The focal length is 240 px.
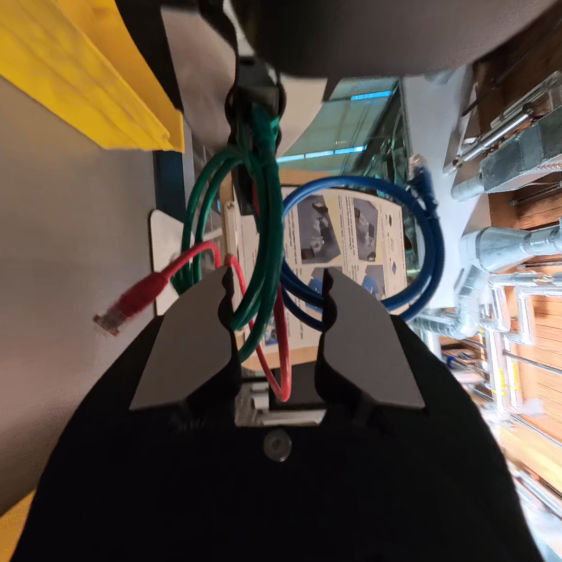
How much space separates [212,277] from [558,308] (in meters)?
3.493

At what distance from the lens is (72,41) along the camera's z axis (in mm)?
168

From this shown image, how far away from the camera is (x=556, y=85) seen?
5.550 feet

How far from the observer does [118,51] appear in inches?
12.27

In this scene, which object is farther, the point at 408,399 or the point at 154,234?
the point at 154,234

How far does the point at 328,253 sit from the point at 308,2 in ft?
1.333

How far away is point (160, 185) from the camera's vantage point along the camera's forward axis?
431 mm

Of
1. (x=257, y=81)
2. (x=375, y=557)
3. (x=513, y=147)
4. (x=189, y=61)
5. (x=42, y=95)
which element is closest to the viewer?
(x=375, y=557)

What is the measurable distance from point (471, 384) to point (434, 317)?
0.968 metres

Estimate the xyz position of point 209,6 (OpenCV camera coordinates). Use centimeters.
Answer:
(-2.7, -10.3, 8.8)

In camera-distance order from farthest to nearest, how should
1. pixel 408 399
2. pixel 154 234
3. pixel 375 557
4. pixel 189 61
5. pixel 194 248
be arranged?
pixel 154 234 > pixel 194 248 > pixel 189 61 > pixel 408 399 > pixel 375 557

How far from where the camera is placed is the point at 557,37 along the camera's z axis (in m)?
2.075

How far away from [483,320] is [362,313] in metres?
3.127

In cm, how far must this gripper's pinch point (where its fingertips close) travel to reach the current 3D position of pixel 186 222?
8.5

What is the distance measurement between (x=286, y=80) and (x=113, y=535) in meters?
0.165

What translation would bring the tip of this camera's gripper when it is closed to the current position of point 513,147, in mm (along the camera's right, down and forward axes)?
(1823, -1040, 1702)

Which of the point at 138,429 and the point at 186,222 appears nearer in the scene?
the point at 138,429

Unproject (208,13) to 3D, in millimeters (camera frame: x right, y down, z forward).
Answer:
(-27, -101, 89)

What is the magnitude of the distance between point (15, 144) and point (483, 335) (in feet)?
12.792

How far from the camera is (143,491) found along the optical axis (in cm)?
4.4

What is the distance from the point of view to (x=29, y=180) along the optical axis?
21.3cm

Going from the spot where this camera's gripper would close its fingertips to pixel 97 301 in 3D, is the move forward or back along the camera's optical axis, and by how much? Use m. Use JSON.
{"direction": "forward", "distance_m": 0.130}

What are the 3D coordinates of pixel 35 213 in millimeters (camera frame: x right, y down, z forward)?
(-225, -62, 216)

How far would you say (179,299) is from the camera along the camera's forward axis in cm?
10.0

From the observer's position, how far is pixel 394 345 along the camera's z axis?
0.258 ft

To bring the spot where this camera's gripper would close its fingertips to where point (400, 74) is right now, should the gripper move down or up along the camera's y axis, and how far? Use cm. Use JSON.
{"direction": "up", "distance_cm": 3.3}

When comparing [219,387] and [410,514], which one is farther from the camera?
[219,387]
